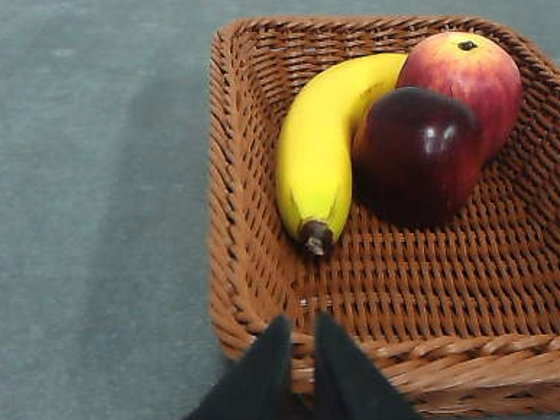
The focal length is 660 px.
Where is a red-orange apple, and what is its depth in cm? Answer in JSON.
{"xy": [468, 67], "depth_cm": 34.9}
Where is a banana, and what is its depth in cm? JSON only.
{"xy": [329, 106], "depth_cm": 35.6}
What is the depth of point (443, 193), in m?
0.313
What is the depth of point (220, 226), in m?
0.244
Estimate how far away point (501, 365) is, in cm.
19.9
